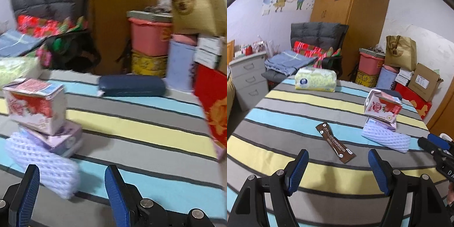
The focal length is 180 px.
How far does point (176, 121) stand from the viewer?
0.30 meters

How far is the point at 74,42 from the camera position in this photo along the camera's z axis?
0.74 m

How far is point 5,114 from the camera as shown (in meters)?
0.28

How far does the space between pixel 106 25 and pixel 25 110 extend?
89.2cm

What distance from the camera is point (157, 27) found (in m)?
0.86

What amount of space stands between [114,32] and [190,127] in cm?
85.4

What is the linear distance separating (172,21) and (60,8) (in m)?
0.59

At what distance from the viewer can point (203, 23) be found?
65.6cm

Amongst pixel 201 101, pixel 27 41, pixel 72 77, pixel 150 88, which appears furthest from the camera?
pixel 201 101

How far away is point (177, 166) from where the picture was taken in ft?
0.72

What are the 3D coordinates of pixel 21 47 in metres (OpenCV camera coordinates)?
(-0.401, -0.311, 0.691)

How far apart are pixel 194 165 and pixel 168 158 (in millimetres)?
41

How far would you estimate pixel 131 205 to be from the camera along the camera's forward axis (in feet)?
0.25

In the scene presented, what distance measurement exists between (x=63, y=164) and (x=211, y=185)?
189 mm

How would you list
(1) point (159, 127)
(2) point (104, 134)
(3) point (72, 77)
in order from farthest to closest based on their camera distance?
(3) point (72, 77), (1) point (159, 127), (2) point (104, 134)

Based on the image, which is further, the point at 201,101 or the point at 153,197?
the point at 201,101

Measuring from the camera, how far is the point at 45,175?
16.2 cm

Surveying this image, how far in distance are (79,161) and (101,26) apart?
88.8 centimetres

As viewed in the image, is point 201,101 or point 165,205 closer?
point 165,205

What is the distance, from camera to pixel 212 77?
0.76m

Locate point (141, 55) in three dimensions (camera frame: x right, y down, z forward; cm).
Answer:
(17.7, -33.6, 99.9)

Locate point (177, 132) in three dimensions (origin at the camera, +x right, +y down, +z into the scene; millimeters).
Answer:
(106, 29, 278)

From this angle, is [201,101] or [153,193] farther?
[201,101]
